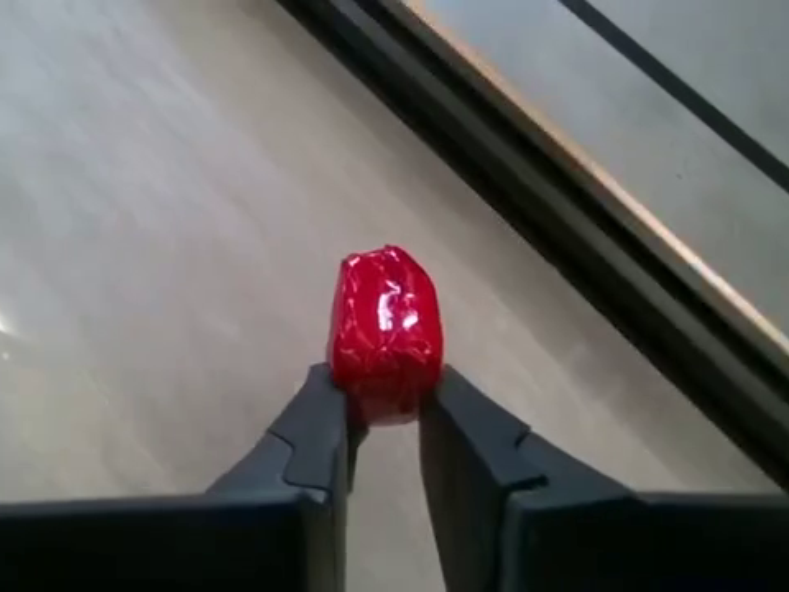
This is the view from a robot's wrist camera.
Input: Hey, how wide's the red pepper? Measure in millimetres.
Output: About 21 millimetres across.
Input: What distance is the red pepper from the camera at? Measure in millimetres.
Output: Somewhere near 97 millimetres.
Input: How much length does the red pepper have? Measure in millimetres.
Output: Probably 35 millimetres.
